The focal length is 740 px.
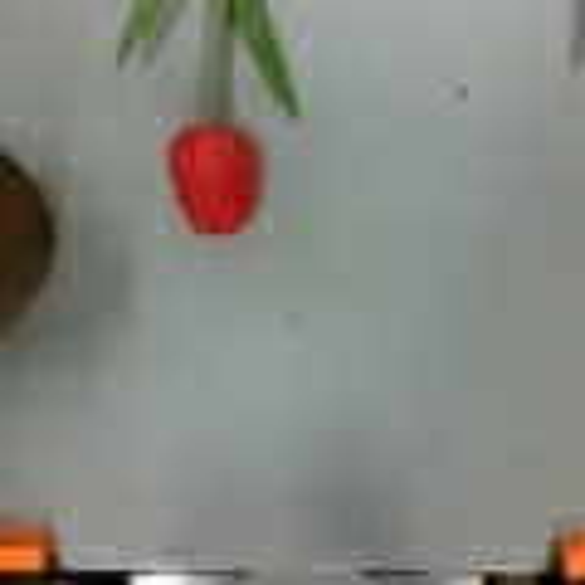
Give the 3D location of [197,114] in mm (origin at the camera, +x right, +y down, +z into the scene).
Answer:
(-48, -82, 302)

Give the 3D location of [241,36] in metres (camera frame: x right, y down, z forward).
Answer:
(-0.029, -0.109, 0.291)

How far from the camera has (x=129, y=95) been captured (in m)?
0.300

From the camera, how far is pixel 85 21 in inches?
11.44

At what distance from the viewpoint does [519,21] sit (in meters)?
0.289

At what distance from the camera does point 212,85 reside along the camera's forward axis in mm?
285

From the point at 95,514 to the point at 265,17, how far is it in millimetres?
257

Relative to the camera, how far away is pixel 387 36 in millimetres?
291

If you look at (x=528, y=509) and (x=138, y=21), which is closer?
(x=138, y=21)

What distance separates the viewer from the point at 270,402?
35.6 cm

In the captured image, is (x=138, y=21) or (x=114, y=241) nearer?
(x=138, y=21)

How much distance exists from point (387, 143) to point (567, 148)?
0.074 metres

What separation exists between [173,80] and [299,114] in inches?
2.06

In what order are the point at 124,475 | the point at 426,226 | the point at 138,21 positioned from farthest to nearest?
1. the point at 124,475
2. the point at 426,226
3. the point at 138,21

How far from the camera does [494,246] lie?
0.323 metres

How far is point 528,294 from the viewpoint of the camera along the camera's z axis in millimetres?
332

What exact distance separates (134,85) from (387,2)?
0.344ft

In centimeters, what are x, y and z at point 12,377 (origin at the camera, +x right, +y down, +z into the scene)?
(-14.3, 2.9, 35.2)

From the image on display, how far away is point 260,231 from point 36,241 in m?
0.092

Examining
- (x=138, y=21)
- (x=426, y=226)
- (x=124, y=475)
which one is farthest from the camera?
(x=124, y=475)

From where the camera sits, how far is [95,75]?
298 millimetres

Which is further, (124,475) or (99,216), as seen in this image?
(124,475)

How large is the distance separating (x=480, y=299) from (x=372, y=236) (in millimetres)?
57
